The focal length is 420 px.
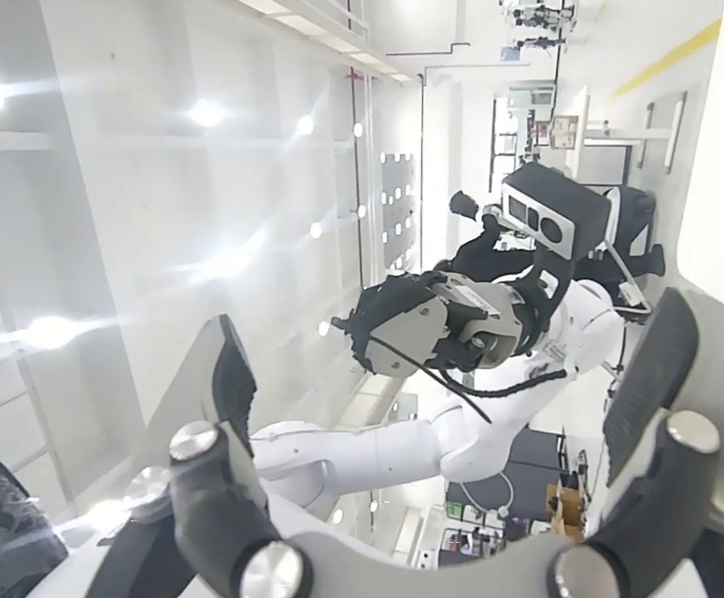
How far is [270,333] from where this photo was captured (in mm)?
6321

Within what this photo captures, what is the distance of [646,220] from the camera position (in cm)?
244.1

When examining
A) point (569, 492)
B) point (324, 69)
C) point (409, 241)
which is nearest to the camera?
point (569, 492)

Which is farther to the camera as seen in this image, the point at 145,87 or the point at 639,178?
the point at 145,87

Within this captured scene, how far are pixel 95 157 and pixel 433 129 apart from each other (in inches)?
187.86

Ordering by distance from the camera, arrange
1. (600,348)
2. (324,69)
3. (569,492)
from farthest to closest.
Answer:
(324,69) > (569,492) > (600,348)

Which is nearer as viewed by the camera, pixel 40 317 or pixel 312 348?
pixel 40 317

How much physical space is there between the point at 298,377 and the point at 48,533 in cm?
638.5

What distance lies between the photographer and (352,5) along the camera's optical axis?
22.091 ft

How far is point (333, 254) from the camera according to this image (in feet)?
24.058

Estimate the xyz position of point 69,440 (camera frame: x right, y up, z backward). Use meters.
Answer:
(-2.763, -1.366, -4.731)

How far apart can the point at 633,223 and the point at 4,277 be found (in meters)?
5.052

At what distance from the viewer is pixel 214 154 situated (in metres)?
5.439

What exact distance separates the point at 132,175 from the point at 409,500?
5.375 metres

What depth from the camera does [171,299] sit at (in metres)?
5.166

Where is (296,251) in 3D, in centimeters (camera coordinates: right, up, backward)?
(-91.3, 74.1, -664.2)

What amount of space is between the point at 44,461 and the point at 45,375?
0.815 m

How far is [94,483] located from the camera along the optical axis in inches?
194.12

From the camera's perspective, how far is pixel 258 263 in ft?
19.943

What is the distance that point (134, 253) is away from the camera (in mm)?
4815

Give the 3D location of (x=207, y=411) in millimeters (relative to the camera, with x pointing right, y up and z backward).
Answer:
(-30, -23, -93)

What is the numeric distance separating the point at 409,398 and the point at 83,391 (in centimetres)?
427.3
